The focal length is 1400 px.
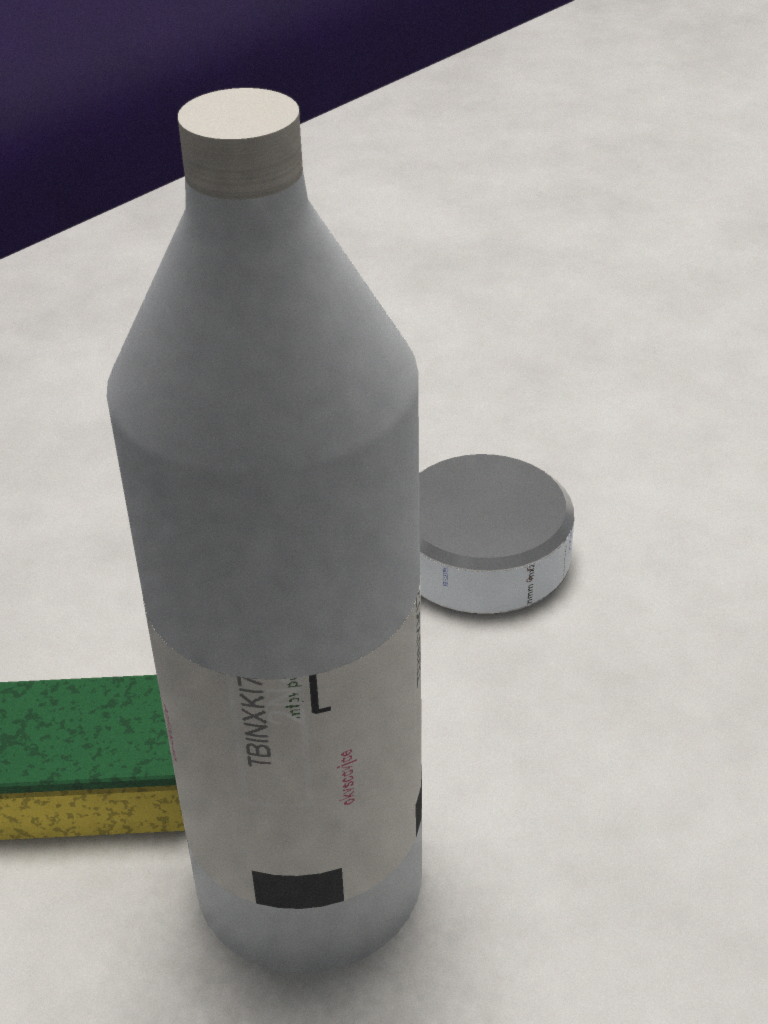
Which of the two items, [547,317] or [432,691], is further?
[547,317]

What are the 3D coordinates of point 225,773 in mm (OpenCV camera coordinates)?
(-51, 83, 447)

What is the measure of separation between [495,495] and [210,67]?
1.903 feet

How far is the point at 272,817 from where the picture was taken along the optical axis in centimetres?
45.4

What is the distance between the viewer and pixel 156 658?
0.443 meters

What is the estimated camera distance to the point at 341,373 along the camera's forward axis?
1.200ft

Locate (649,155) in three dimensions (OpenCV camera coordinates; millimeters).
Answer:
(193, -259, 1017)

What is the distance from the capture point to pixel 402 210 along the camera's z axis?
961 millimetres

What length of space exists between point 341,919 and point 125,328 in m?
0.462

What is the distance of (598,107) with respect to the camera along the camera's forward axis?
1.082 meters

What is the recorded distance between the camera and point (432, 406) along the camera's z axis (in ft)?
2.568

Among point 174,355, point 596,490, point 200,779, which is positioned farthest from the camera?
point 596,490

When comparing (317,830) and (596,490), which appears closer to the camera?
(317,830)

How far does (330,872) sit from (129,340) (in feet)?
0.655

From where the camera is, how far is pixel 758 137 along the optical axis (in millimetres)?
1036

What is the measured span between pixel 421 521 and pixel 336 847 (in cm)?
21.6

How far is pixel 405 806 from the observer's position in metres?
0.485
